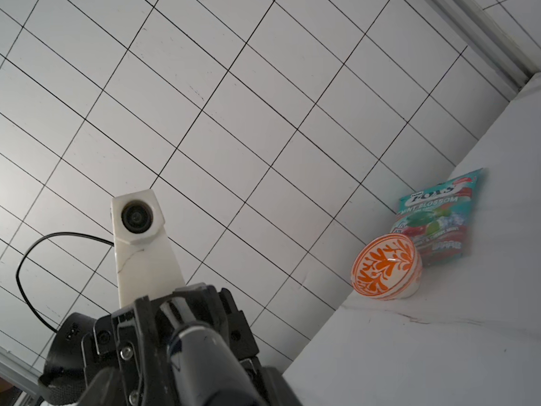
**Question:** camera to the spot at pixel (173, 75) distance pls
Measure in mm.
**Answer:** 565 millimeters

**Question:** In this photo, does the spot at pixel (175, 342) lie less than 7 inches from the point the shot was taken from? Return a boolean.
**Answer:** True

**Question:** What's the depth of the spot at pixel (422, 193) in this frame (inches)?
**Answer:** 27.9 inches

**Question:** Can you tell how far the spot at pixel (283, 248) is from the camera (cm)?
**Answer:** 68.5 centimeters

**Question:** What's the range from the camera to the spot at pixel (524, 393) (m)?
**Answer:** 0.410 meters

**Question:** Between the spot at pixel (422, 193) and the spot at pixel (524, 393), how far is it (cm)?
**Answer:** 36.2 centimeters

